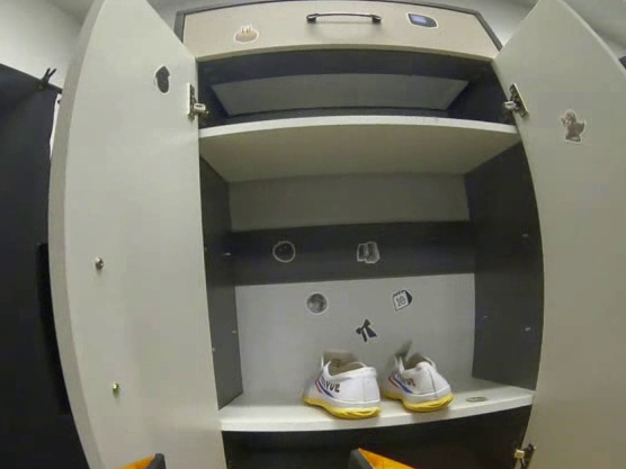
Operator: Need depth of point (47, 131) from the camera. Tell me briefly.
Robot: 0.852 metres or so.
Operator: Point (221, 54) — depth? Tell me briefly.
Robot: About 0.489 metres.
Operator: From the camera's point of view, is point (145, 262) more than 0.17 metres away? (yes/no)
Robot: yes
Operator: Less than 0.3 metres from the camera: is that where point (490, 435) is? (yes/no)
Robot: no
